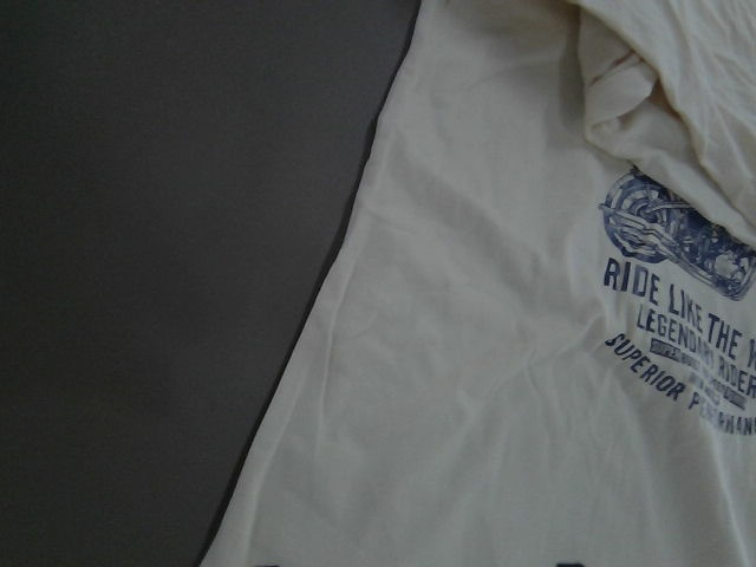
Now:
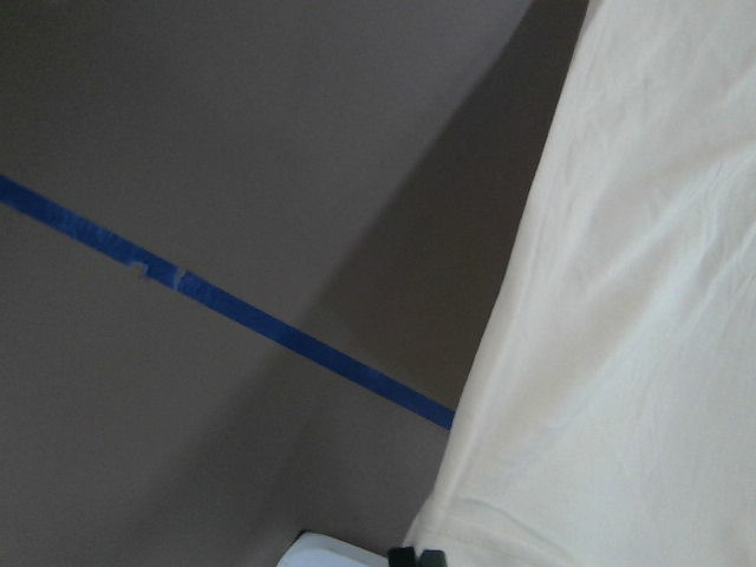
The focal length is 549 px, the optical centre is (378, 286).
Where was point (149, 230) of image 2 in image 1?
out of view
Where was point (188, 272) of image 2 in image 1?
out of view
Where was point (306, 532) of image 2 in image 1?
out of view
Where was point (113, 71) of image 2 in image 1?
out of view
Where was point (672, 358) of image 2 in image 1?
out of view
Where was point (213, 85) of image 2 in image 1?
out of view
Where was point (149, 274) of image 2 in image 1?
out of view
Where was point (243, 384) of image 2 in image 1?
out of view
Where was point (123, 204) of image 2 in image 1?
out of view
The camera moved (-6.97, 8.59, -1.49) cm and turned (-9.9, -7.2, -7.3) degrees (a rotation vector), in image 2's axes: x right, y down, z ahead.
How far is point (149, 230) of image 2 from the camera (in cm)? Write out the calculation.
Same point in image 1: out of view, so can't triangulate
Estimated depth ≈ 23.4 cm
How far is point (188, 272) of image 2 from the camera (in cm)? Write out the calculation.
Same point in image 1: out of view, so can't triangulate
Estimated depth ≈ 24.0 cm
